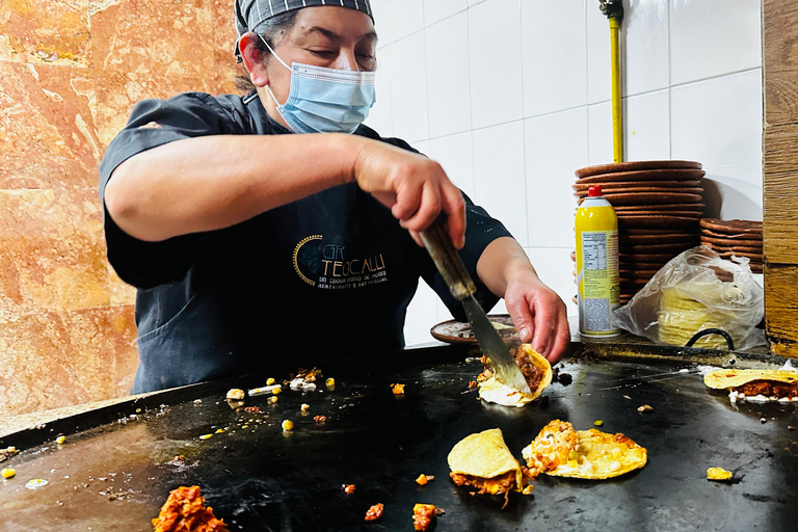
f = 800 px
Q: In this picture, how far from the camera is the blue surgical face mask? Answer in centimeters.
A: 129 centimetres, roughly.
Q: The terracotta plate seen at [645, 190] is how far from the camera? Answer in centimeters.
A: 132 centimetres, roughly.
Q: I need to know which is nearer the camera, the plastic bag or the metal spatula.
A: The metal spatula is nearer.
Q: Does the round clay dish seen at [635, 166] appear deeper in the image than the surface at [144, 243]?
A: Yes.
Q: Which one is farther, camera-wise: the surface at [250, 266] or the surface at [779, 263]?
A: The surface at [250, 266] is further away.
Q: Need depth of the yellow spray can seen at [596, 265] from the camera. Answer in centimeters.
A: Roughly 130 centimetres.
